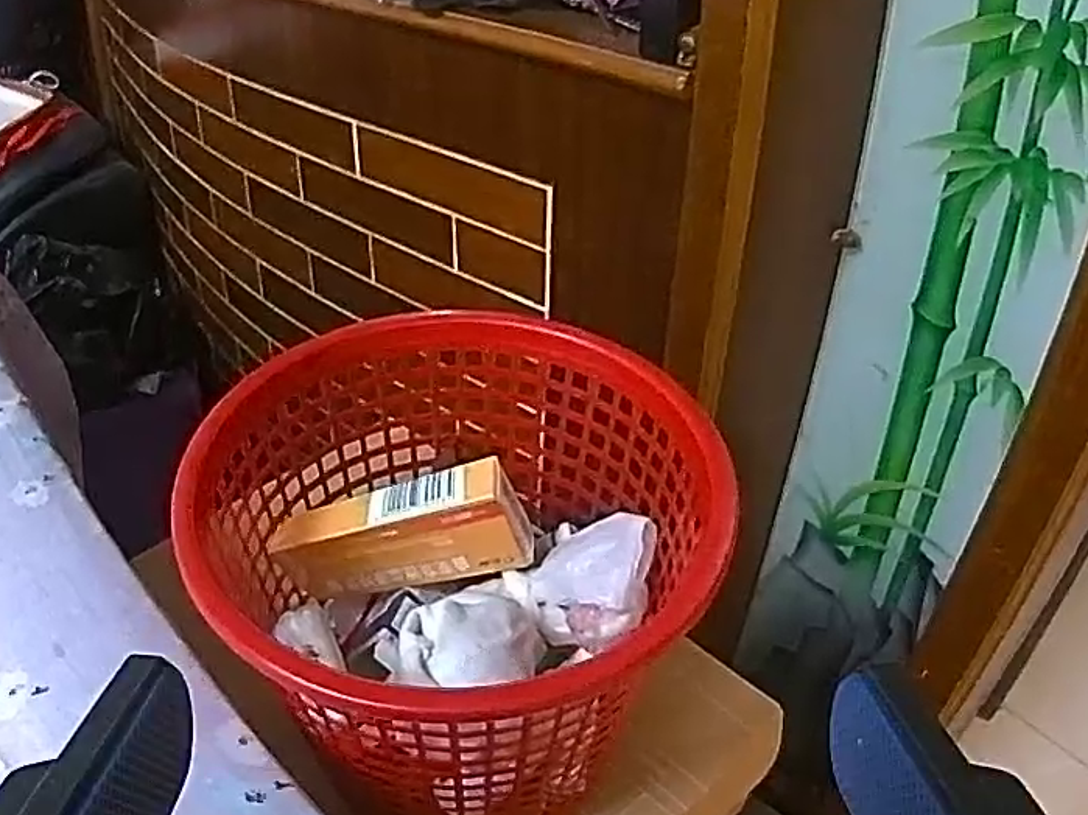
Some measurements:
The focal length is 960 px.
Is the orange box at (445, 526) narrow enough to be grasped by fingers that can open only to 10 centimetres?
yes
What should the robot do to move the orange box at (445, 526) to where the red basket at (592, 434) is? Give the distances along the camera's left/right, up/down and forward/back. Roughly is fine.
6 centimetres right, then 4 centimetres up, then 4 centimetres forward
